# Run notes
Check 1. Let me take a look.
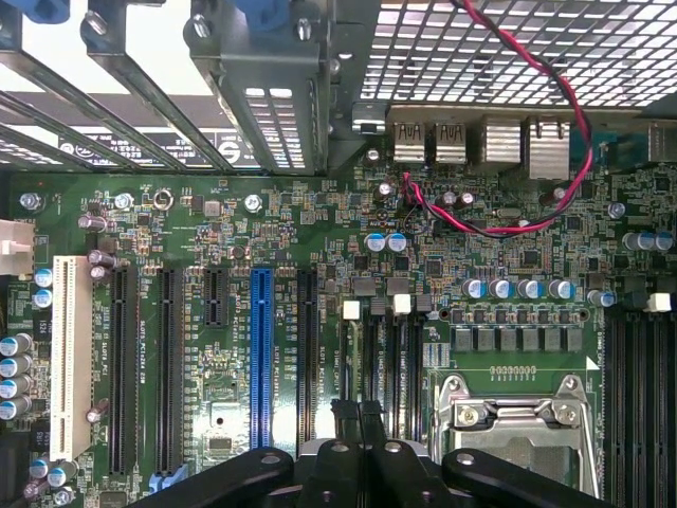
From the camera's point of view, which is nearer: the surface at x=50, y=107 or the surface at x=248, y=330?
the surface at x=50, y=107
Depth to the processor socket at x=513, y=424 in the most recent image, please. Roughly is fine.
19cm
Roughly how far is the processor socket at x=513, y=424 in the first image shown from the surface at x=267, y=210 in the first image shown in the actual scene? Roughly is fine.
15cm
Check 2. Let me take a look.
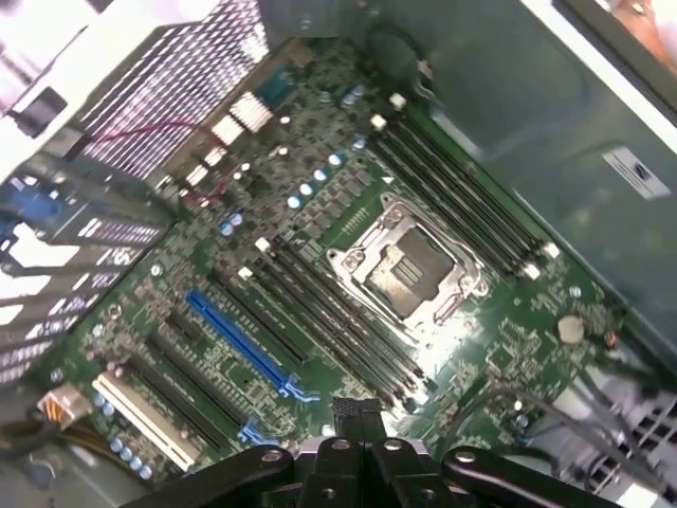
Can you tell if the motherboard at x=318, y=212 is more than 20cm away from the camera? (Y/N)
Y
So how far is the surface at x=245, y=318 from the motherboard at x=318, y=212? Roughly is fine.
9cm
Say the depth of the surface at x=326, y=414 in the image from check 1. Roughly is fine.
19cm
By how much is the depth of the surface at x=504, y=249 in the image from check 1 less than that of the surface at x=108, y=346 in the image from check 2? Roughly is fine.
10cm
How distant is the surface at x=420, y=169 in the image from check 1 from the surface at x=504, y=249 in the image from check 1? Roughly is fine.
5cm
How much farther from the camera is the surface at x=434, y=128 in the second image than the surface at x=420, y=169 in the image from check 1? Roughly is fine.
11cm
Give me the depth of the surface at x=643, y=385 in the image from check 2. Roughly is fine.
32cm
